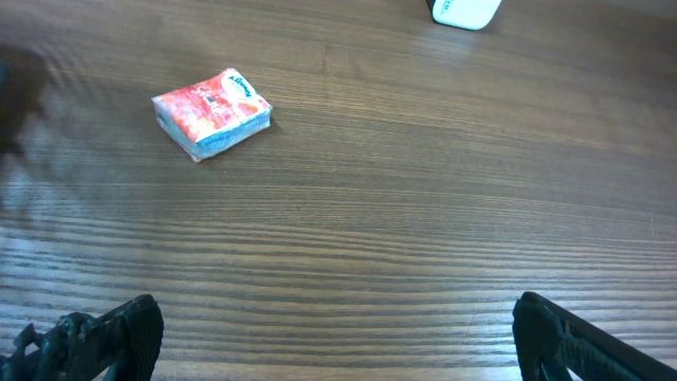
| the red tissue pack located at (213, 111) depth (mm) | 252 |
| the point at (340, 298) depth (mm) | 235 |
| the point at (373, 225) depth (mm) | 271 |
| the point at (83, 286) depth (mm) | 200 |
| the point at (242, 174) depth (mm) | 265 |
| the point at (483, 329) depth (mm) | 250 |
